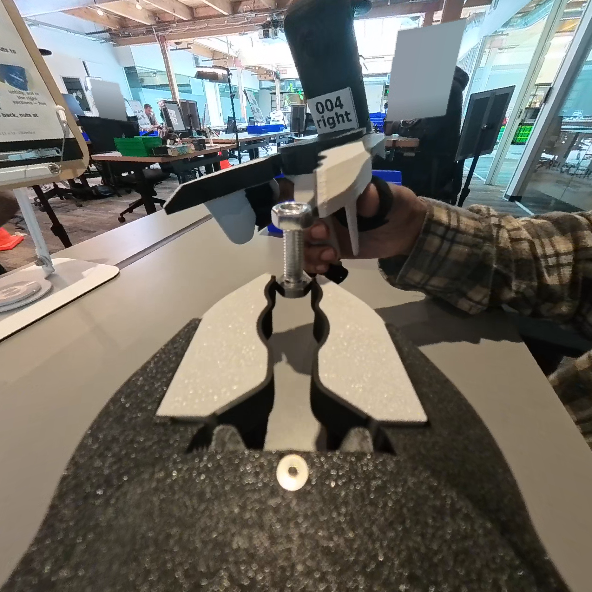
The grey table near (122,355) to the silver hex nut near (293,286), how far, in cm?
The 3D distance between the grey table near (122,355) and the silver hex nut near (293,286) comes to 24.6 cm.
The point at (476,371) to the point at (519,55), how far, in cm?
The 3D distance between the point at (476,371) and the point at (519,55) comes to 617.6 cm.
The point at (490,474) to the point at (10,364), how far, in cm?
The 3D distance between the point at (490,474) and the point at (10,364) comes to 40.1 cm.
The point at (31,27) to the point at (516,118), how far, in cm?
The 3D distance between the point at (31,27) and the point at (516,118) comes to 863.4 cm.
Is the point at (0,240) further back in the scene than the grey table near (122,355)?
Yes.
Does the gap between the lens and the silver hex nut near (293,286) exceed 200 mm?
No.
